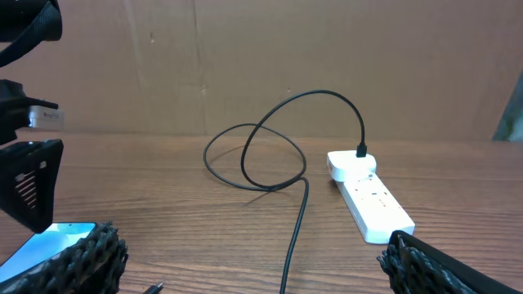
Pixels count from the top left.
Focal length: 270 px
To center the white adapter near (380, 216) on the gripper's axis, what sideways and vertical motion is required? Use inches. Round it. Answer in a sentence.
The sideways and vertical offset from the gripper's axis to the white adapter near (380, 216) is 6 inches to the right and 6 inches down.

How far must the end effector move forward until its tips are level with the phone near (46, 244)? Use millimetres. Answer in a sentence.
The approach depth from the fingertips to the phone near (46, 244) is about 171 millimetres.

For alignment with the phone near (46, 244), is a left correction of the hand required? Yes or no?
yes

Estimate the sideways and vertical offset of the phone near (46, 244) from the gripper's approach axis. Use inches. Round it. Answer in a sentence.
The sideways and vertical offset from the gripper's axis to the phone near (46, 244) is 10 inches to the left and 7 inches down.

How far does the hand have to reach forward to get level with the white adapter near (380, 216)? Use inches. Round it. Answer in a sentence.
Ignoring sideways offset, the white adapter near (380, 216) is ahead of the fingertips along the tool axis by 8 inches.

